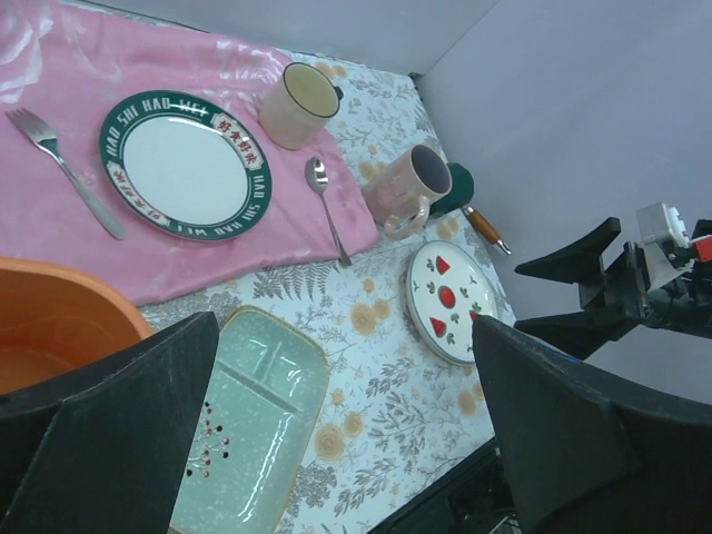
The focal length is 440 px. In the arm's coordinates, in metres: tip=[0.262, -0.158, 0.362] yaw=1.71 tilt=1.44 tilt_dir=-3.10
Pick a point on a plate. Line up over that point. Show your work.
Plate: pixel (186, 166)
Where the gripper would land: (120, 442)
Error right in the picture ≈ -0.007 m (measured parallel to the ground, though from here the point appears right of the landing spot)
Error up in the picture ≈ 0.307 m
Picture right, in the arm's axes = (cos(yaw), sin(yaw)) = (cos(1.71), sin(1.71)) = (-0.139, 0.990)
Picture up, in the arm's axes = (-sin(yaw), cos(yaw)) = (-0.990, -0.139)
Move = error right × picture right + error up × picture up = -0.007 × (-0.139, 0.990) + 0.307 × (-0.990, -0.139) = (-0.303, -0.050) m
Goal = tip + move = (0.262, -0.158) + (-0.303, -0.050) = (-0.041, -0.208) m
Distance to move = √((-0.303)² + (-0.050)²) = 0.307 m
Lined up before moving (within 0.02 m)? 0.307 ≥ 0.02, so no
